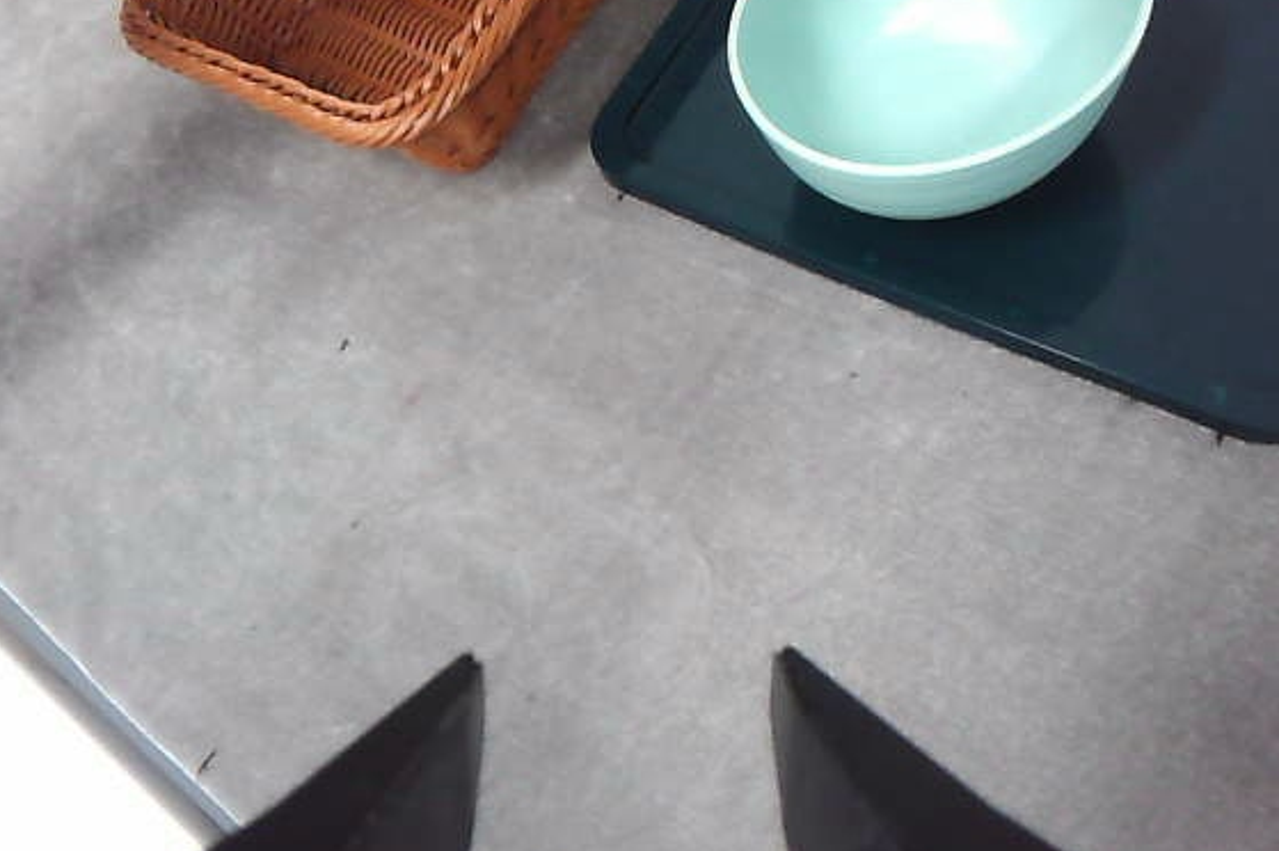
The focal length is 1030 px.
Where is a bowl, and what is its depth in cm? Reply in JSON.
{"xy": [932, 46], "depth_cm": 36.0}
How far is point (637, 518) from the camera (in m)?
0.333
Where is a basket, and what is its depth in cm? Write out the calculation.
Pixel: (378, 40)
Opposite edges: (124, 30), (575, 30)
Span in pixels = 575 − 124 = 451 px
Physical span ≈ 18.6 cm
Distance = focal length × physical span ÷ span in pixels = 1030 × 18.6 ÷ 451 = 42.5 cm
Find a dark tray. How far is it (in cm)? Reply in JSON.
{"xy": [1165, 268], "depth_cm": 30.8}
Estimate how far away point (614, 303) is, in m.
0.371
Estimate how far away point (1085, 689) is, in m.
0.273
